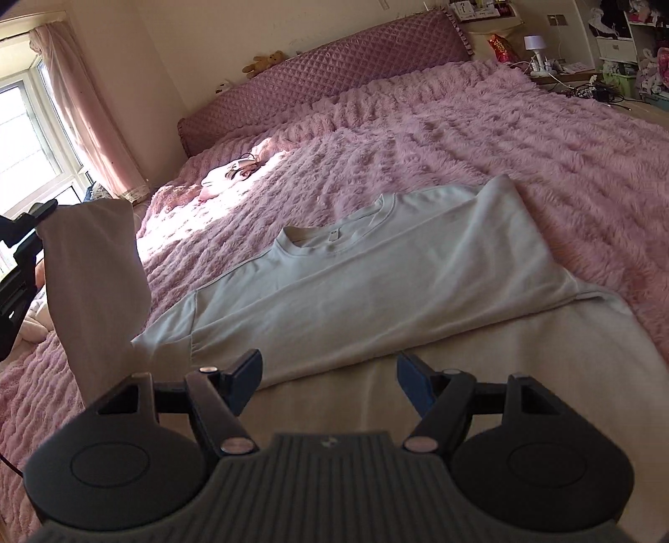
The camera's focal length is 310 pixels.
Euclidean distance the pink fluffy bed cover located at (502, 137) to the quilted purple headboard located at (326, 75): 1.46 m
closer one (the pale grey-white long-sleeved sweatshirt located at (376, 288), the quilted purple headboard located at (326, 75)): The pale grey-white long-sleeved sweatshirt
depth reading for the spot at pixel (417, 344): 0.24 m
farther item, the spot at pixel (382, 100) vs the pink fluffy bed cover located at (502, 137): The spot at pixel (382, 100)
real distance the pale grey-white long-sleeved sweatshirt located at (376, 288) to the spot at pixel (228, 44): 2.31 m
